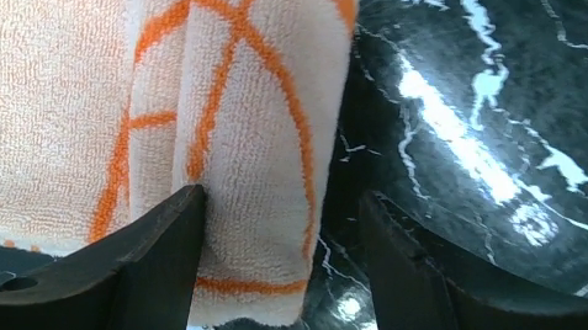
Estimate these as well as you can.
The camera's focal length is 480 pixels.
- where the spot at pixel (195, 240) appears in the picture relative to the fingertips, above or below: below
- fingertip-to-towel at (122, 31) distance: 74 mm
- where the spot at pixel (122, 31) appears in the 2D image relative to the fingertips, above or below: above
